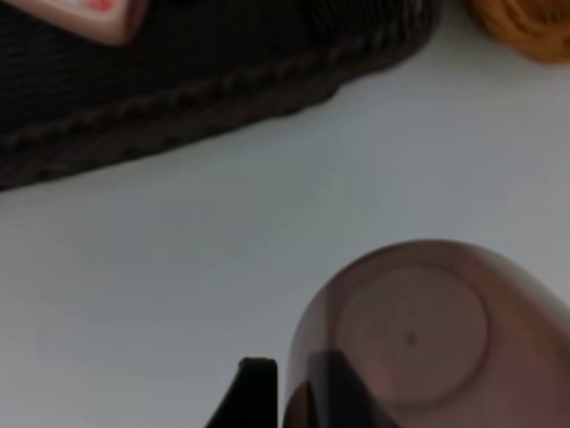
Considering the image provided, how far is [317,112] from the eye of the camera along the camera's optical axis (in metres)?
0.334

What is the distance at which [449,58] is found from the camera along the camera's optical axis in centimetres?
34.2

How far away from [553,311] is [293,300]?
132 mm

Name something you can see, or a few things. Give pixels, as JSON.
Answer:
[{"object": "cup", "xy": [431, 344]}, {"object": "dark basket", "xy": [156, 78]}]

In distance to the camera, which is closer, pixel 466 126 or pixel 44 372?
pixel 44 372

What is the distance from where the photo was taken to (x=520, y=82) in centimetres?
34.3

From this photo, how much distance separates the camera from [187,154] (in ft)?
1.065

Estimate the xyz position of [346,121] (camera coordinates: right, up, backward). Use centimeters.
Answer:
(3.3, 5.0, -33.4)

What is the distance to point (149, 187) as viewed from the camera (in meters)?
0.322

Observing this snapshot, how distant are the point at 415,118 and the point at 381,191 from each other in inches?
1.76

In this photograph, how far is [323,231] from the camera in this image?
325 mm

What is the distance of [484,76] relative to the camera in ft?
1.123

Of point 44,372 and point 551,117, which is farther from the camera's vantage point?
point 551,117

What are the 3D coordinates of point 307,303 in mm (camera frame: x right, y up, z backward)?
(12, -46, -319)

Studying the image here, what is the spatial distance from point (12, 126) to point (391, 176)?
0.633 feet

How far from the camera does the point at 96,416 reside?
11.87 inches

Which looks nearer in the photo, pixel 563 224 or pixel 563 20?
pixel 563 20

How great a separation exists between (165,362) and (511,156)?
8.36 inches
